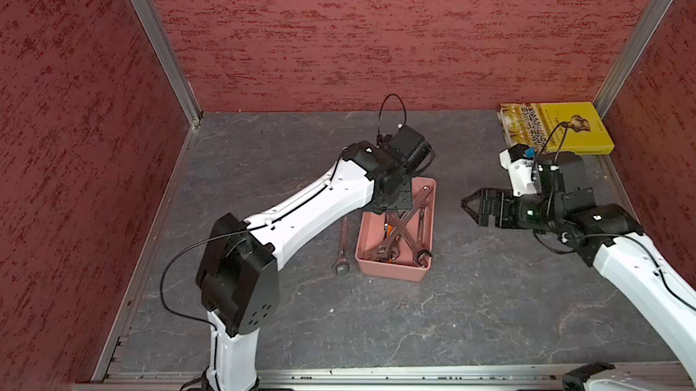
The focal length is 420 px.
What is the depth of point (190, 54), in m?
1.113
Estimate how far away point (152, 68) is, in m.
1.050
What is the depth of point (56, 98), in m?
0.734
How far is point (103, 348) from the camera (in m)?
0.869
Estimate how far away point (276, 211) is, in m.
0.523
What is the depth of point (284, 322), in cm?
86.0
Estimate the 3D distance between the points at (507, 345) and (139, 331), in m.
0.740
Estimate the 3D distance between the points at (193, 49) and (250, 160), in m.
0.325
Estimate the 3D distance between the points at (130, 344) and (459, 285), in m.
0.681
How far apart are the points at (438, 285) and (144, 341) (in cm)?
61.2
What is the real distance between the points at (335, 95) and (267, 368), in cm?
72.0
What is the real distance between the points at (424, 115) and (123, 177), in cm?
78.5
